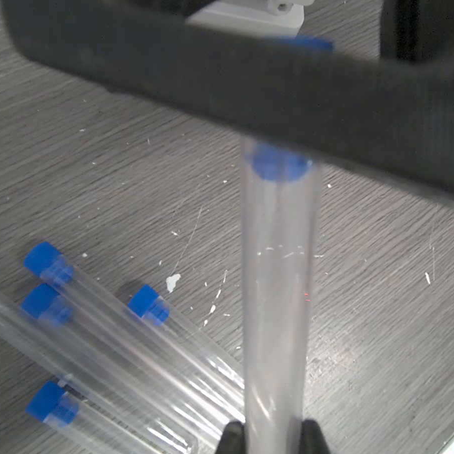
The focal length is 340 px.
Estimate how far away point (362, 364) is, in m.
0.229
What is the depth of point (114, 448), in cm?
17.9
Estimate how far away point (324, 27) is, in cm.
25.8
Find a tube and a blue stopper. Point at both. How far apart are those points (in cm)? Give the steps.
Tube: pixel (132, 366), depth ≈ 18.6 cm
Blue stopper: pixel (45, 405), depth ≈ 16.7 cm
Offset across the image ≈ 3.8 cm
Depth offset = 18.6 − 16.7 = 1.9 cm
Distance = √(offset across the image² + depth offset²) = √(3.8² + 1.9²) = 4.2 cm
